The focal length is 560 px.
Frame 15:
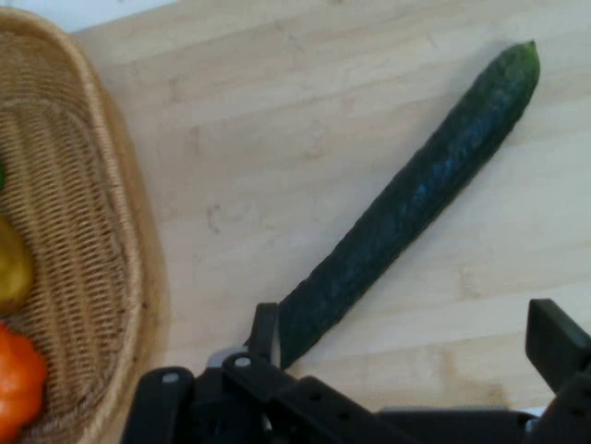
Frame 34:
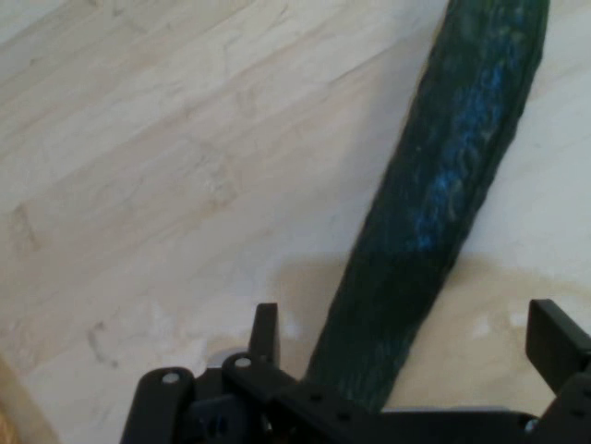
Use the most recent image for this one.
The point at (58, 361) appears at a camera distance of 271 millimeters.
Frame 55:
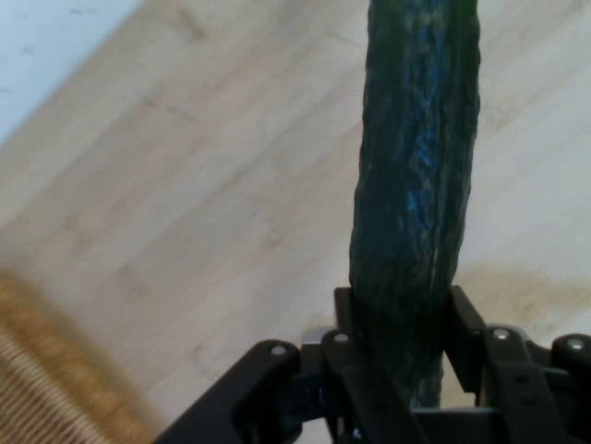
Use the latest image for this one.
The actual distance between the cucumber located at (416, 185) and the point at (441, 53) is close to 35 millimeters.
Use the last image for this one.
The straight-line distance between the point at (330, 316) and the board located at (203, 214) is 98 millimeters.
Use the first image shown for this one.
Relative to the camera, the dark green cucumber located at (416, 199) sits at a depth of 356 millimeters.
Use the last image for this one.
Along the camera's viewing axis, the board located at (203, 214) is 339 millimeters out.
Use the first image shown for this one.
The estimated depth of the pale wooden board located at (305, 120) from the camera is 430 millimeters.
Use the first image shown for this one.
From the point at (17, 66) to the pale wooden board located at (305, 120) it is 249 millimeters.
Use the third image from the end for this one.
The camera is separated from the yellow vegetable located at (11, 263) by 411 millimeters.
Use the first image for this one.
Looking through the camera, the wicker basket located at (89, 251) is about 436 millimeters away.
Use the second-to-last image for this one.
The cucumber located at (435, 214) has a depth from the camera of 207 millimeters.
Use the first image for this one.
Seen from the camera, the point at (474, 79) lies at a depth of 406 millimeters.
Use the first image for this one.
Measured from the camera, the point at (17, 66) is 471 millimeters away.
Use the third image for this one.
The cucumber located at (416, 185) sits 155 millimeters from the camera.
